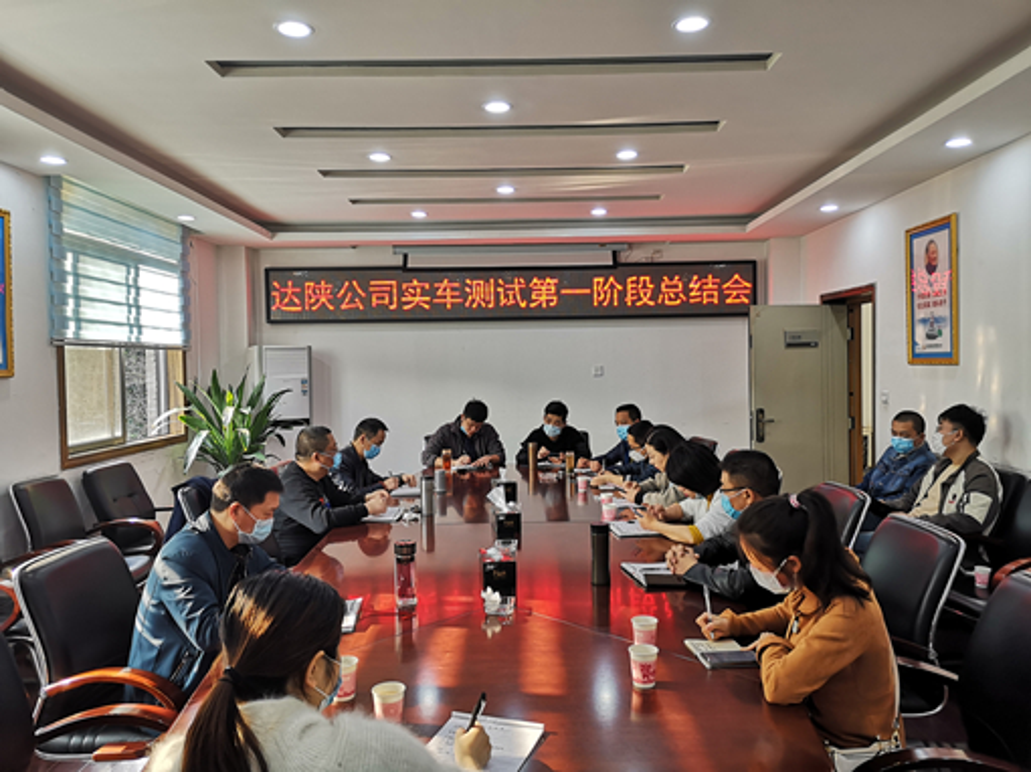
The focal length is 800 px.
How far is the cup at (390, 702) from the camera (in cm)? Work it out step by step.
Opposite edges: (390, 680), (390, 721)
True size ≈ 8.9 cm
Apparent size = 721 − 680 = 41 px
Depth = focal length × true size ÷ apparent size = 800 × 8.9 ÷ 41 = 173.7 cm
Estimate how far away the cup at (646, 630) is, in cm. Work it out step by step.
Opposite edges: (644, 614), (644, 644)
True size ≈ 8.7 cm
Apparent size = 644 − 614 = 30 px
Depth = focal length × true size ÷ apparent size = 800 × 8.7 ÷ 30 = 232.0 cm
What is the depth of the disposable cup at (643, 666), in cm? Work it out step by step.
Opposite edges: (643, 644), (643, 689)
True size ≈ 11.0 cm
Apparent size = 689 − 644 = 45 px
Depth = focal length × true size ÷ apparent size = 800 × 11.0 ÷ 45 = 195.6 cm
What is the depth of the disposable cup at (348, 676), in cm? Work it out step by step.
Opposite edges: (351, 655), (344, 702)
True size ≈ 12.3 cm
Apparent size = √((351 − 344)² + (702 − 655)²) = 48 px
Depth = focal length × true size ÷ apparent size = 800 × 12.3 ÷ 48 = 205.0 cm
